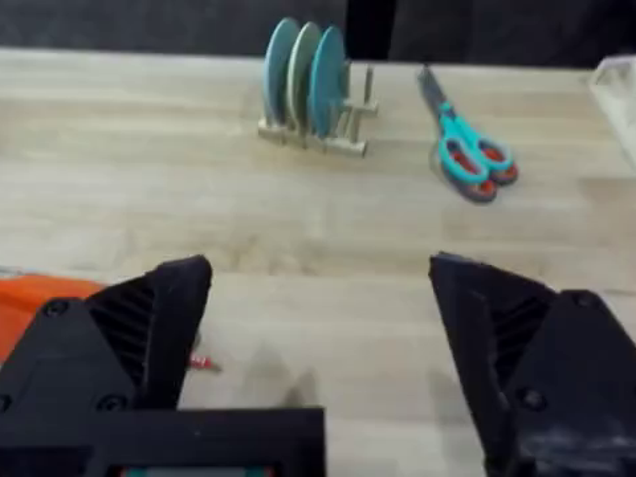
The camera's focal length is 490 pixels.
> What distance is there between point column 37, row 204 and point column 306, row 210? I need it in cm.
Estimated: 28.8 centimeters.
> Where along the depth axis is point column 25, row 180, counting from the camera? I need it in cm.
Roughly 53.3 centimeters from the viewpoint.
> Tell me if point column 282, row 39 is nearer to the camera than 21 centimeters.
no
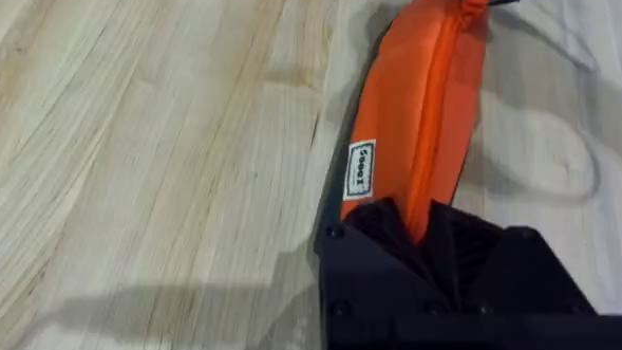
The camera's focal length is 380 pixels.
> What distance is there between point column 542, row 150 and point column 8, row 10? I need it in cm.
Estimated: 42.5 centimeters.
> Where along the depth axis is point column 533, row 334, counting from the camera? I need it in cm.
Roughly 8.8 centimeters from the viewpoint.
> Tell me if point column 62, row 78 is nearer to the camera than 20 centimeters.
no
